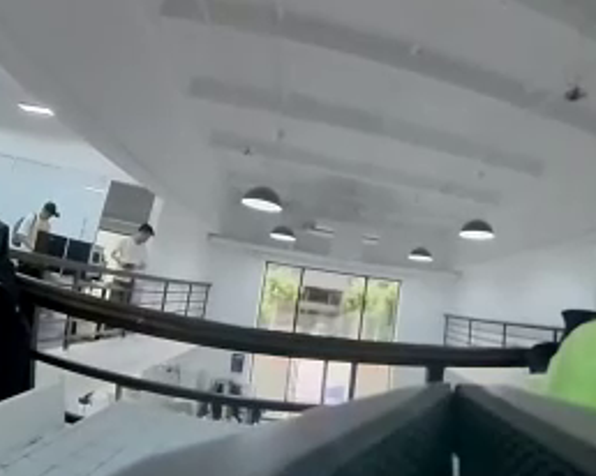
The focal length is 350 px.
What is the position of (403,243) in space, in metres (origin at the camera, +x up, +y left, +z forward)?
(-0.128, -1.984, 6.552)

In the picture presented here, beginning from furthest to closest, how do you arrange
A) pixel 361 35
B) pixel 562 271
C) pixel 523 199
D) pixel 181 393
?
pixel 523 199, pixel 562 271, pixel 361 35, pixel 181 393

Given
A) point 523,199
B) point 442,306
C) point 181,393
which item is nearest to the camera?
point 181,393

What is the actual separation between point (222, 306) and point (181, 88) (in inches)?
146.02

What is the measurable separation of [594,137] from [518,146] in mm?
1047

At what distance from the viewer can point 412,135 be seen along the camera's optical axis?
4.27 meters

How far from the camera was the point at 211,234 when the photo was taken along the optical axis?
6.95 m

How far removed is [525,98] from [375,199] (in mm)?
3283

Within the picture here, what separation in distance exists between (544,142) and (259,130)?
397.1 centimetres

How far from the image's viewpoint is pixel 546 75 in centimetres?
269.1

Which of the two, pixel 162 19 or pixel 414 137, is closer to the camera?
pixel 162 19

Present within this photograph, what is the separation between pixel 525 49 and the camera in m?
2.51

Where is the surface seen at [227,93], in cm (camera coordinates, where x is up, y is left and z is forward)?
(179.6, 96.9, 447.4)

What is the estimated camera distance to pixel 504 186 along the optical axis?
15.573 feet

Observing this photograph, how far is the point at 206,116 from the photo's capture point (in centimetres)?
501.6

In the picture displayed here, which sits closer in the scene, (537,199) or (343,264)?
(537,199)

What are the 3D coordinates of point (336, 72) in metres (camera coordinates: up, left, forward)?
(1.846, -0.335, 3.729)

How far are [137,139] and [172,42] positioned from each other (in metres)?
1.17

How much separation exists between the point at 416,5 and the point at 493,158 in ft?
8.38

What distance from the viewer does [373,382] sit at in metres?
6.36

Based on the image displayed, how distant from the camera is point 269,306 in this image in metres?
6.59

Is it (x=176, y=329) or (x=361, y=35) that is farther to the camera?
(x=361, y=35)

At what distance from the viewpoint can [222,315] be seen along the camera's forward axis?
21.649 feet
